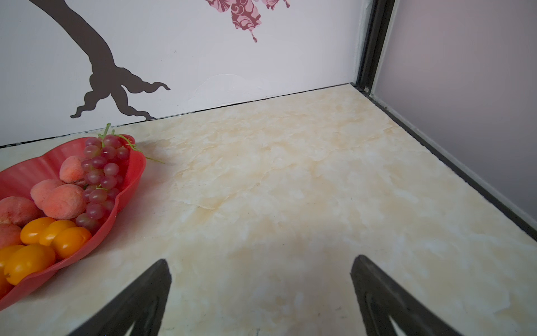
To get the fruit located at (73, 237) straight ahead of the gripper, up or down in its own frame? down
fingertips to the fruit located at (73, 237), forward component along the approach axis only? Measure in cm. 8.9 cm
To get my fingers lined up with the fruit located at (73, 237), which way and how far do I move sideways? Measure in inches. 8.1 in to the left
